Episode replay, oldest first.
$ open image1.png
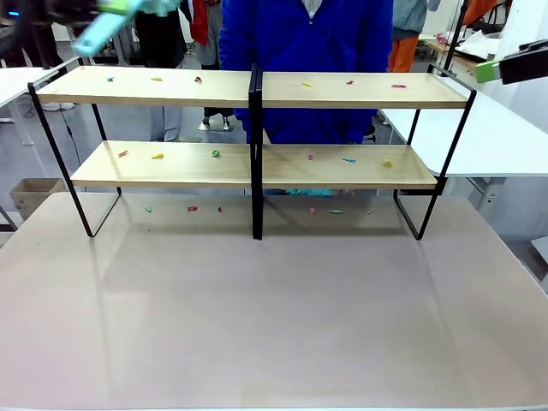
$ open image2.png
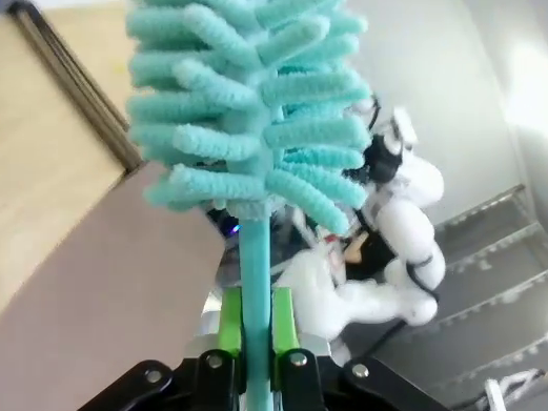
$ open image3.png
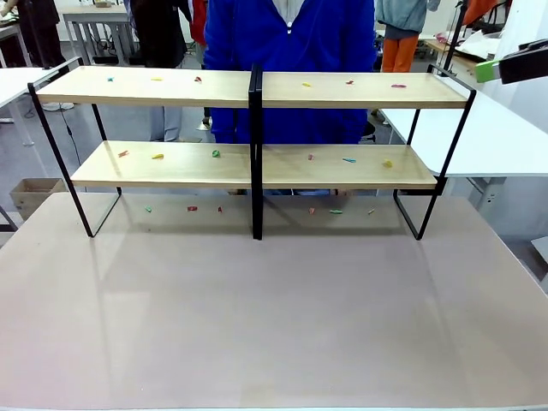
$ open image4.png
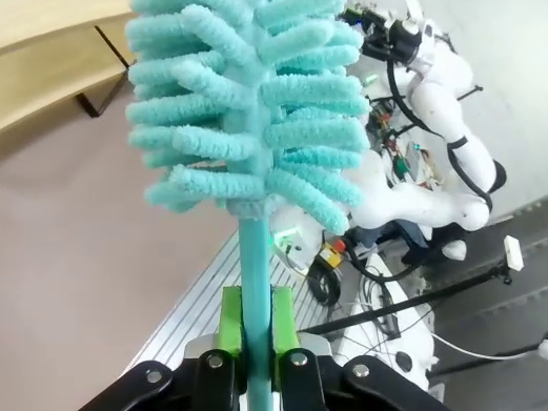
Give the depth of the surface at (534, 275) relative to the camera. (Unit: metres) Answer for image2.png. 2.86 m.
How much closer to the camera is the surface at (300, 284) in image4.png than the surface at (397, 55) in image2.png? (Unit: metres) 1.87 m.
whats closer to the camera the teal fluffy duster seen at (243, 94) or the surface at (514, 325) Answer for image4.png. The teal fluffy duster seen at (243, 94).
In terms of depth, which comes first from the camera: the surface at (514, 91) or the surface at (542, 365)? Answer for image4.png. The surface at (542, 365).
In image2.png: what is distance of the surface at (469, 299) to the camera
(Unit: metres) 3.07 m.
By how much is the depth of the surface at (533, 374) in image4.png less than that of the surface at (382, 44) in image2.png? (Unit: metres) 0.92 m.
